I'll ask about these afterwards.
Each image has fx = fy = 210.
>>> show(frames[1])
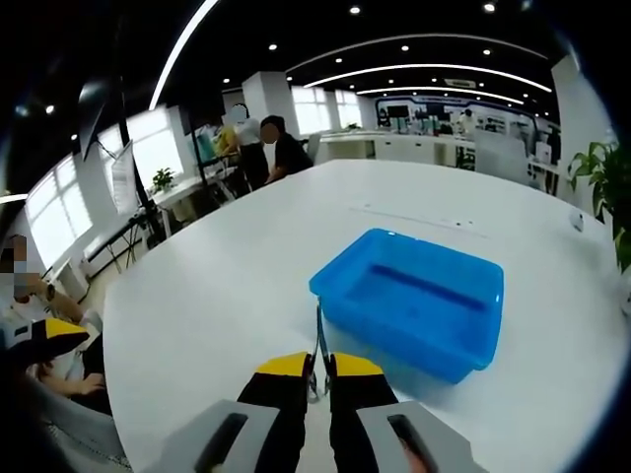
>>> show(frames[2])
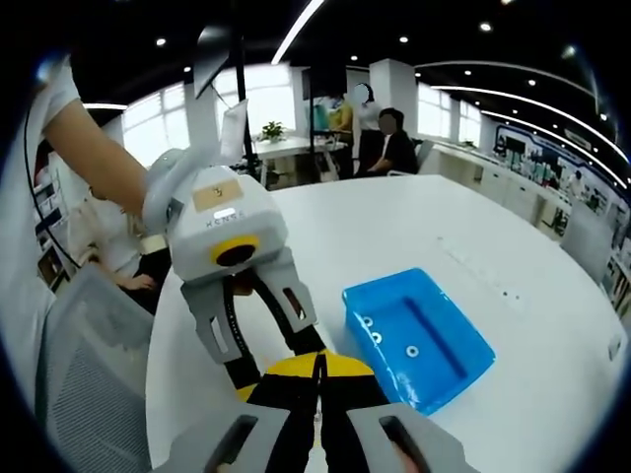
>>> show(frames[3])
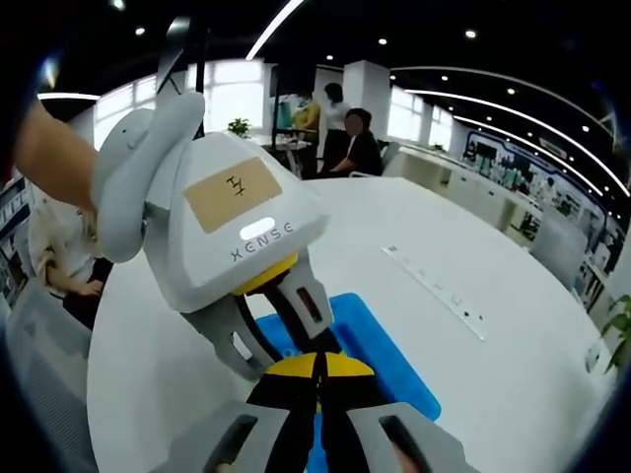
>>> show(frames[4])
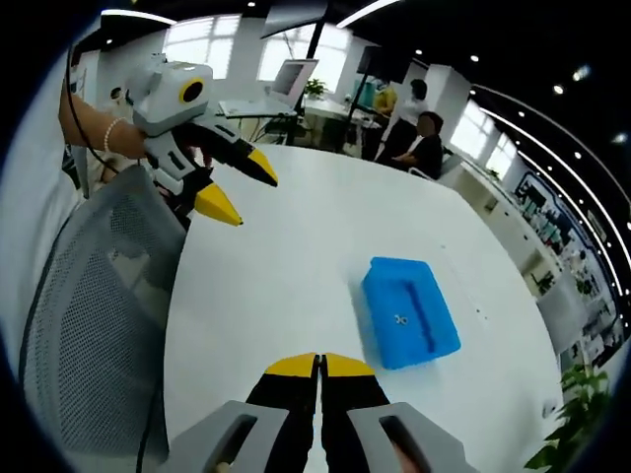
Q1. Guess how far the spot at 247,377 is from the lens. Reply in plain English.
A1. Approximately 20.0 cm.

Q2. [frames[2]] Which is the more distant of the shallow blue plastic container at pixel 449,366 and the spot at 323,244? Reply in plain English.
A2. The spot at 323,244 is further.

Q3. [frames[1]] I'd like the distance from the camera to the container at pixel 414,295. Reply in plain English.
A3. Somewhere near 21.3 cm.

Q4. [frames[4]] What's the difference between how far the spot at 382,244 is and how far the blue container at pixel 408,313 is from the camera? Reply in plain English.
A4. 11.0 cm farther.

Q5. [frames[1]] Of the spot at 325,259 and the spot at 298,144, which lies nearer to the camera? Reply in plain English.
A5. It looks like the spot at 325,259 is nearer.

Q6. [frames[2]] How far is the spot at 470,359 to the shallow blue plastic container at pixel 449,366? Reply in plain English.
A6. My estimate is 3.0 cm.

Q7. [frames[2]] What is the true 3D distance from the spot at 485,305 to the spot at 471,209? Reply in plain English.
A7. They're about 47.2 cm apart.

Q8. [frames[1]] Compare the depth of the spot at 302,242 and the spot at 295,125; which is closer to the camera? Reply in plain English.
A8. That would be the spot at 302,242.

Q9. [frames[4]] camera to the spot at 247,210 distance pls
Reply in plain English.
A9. Depth: 39.1 cm.

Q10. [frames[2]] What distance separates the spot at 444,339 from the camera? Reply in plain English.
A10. Its depth is about 21.5 cm.

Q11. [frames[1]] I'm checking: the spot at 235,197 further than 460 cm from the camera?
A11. Nope

